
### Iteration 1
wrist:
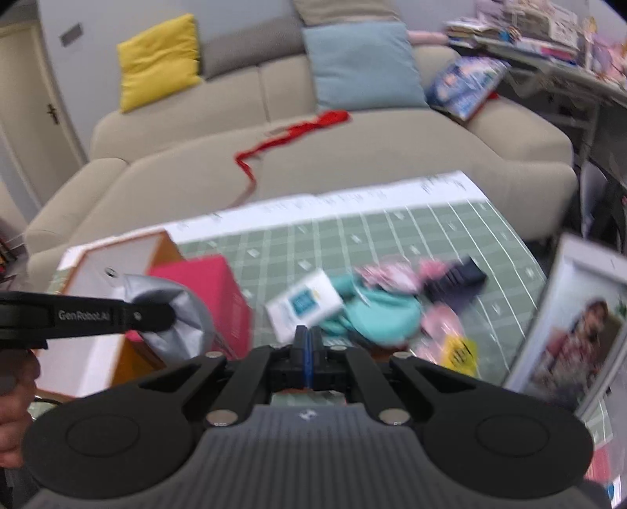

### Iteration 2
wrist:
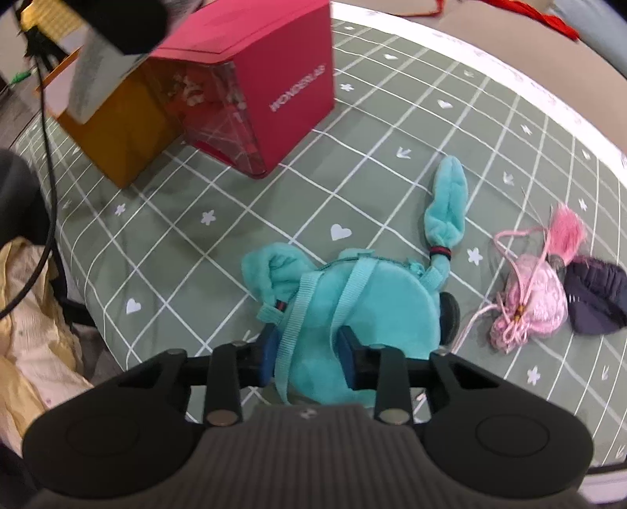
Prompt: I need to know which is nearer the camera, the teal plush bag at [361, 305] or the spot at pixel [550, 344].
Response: The teal plush bag at [361, 305]

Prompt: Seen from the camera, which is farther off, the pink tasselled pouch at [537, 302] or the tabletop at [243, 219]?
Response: The tabletop

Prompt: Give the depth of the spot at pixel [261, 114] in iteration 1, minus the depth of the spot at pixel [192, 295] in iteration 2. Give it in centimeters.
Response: 91.9 cm

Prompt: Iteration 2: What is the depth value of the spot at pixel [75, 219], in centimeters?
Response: 25.2 cm

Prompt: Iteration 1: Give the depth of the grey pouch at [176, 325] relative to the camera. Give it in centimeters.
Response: 20.6 cm

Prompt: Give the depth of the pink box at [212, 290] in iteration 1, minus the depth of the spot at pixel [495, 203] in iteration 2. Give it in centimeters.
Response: 10.7 cm

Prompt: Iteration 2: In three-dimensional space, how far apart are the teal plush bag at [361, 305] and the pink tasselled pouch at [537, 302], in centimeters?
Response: 12.9 cm

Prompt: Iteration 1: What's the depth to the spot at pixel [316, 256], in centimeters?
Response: 50.0 cm

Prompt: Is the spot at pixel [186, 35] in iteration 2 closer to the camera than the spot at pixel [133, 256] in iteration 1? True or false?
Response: True

